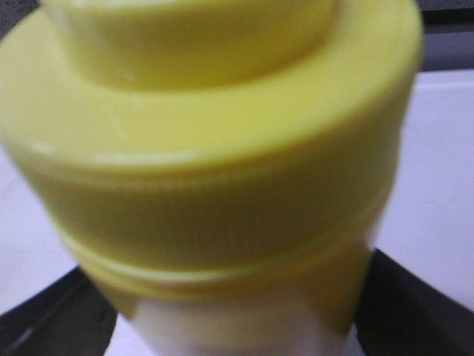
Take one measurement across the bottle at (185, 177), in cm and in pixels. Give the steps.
True size ≈ 27.8 cm
Edges: (27, 177), (393, 177)
Apparent size = 393 - 27 = 366 px
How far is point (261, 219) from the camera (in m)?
0.126
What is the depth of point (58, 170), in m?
0.131
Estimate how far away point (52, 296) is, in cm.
8.2
